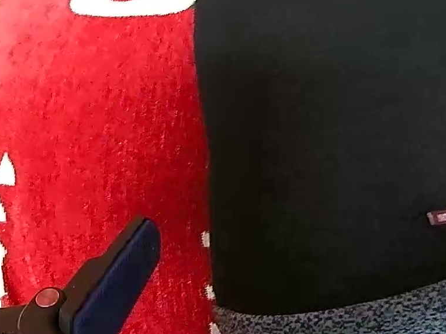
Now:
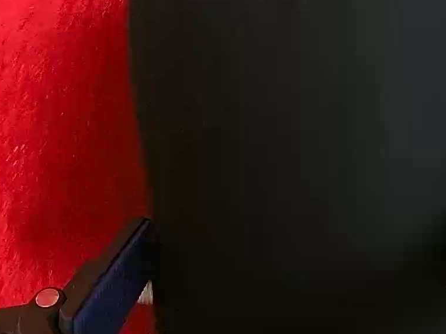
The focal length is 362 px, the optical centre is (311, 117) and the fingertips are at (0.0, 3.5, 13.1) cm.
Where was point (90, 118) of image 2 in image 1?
[174, 125]
